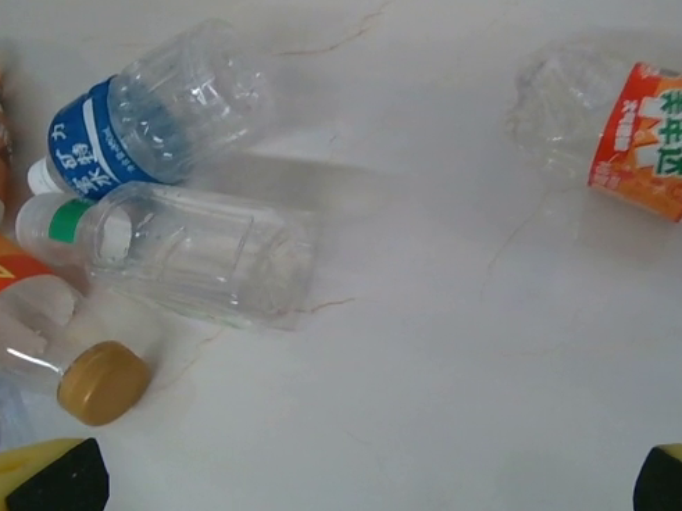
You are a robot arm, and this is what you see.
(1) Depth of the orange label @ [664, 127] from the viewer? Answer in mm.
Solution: Depth: 202 mm.
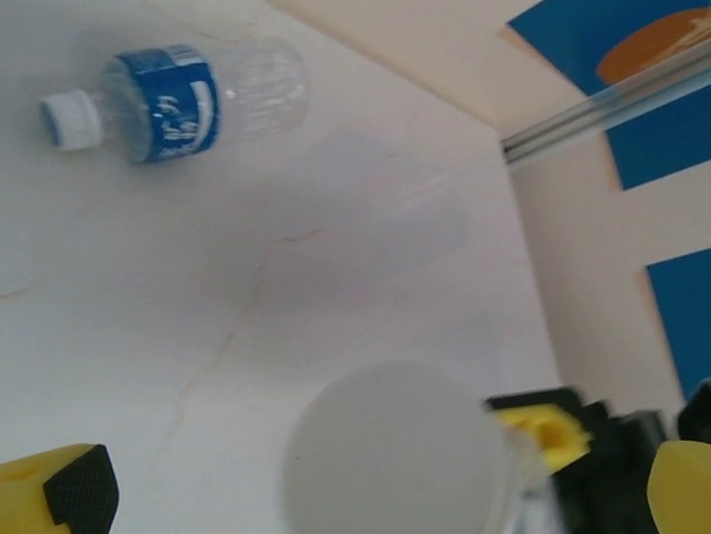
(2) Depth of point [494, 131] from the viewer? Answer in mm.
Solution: Depth: 793 mm.
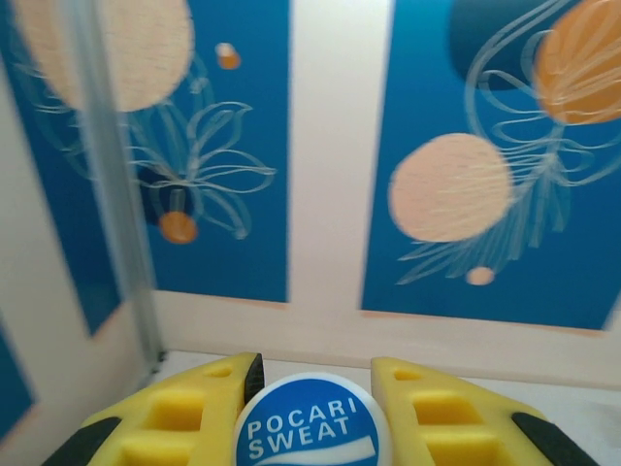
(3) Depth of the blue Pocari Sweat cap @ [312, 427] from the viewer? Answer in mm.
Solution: Depth: 73 mm.
